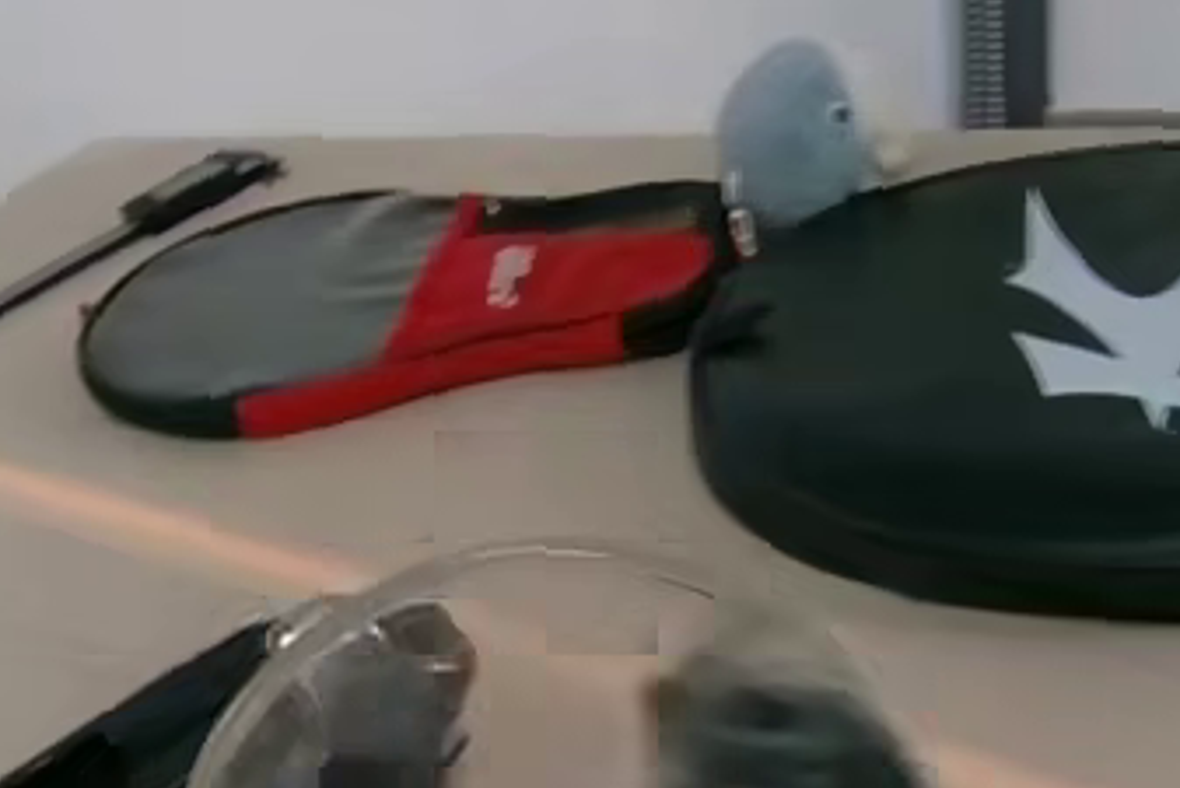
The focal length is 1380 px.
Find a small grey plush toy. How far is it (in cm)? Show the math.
Pixel: (803, 141)
Endpoints: (721, 173), (862, 94)
Span in pixels = √((862 − 721)² + (173 − 94)²) = 162 px
True span ≈ 5.5 cm
Distance = focal length × true span ÷ span in pixels = 1380 × 5.5 ÷ 162 = 46.9 cm
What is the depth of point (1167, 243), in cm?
41.6
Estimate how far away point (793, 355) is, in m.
0.419
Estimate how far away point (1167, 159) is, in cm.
45.5
